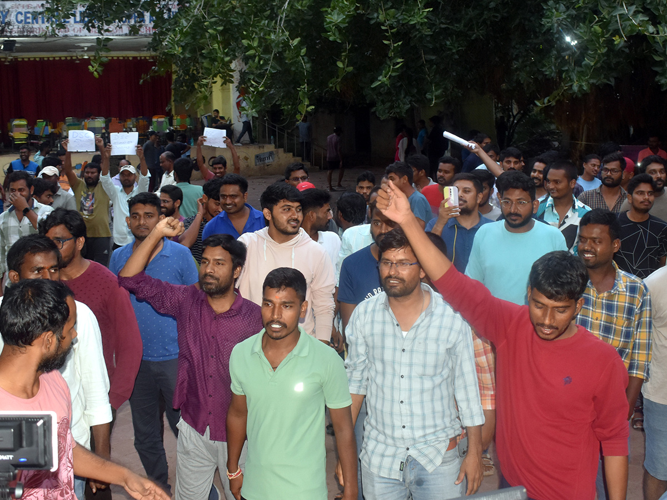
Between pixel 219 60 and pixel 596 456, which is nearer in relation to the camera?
pixel 596 456

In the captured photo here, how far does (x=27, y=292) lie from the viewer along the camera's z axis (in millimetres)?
2566

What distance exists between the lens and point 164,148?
1670 cm

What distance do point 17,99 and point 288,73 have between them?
763 inches

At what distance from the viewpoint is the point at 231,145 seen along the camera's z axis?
903 cm

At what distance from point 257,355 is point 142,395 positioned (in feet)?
4.90

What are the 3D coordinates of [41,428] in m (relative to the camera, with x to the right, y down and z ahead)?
(-0.81, 0.49, 1.93)

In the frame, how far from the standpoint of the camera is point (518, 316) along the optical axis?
299 cm

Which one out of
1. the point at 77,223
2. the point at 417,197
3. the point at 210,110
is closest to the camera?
the point at 77,223

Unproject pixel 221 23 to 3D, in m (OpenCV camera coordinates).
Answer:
(-1.08, -2.19, 6.75)

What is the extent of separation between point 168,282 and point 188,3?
440 centimetres

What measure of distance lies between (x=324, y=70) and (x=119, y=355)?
186 inches

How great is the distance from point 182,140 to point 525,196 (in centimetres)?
1601

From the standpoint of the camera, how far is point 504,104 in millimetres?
11273

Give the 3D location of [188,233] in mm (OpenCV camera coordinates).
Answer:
(-1309, -148, 6297)

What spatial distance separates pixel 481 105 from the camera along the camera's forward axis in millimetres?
14766

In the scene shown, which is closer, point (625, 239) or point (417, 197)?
point (625, 239)

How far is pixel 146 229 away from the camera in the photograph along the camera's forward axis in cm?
473

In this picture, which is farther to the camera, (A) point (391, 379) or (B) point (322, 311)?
(B) point (322, 311)

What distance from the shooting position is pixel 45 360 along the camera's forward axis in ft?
8.19

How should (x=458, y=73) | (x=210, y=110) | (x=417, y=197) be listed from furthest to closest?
(x=210, y=110)
(x=458, y=73)
(x=417, y=197)

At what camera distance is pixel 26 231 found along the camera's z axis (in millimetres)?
6922

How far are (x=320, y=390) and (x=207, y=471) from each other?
104cm
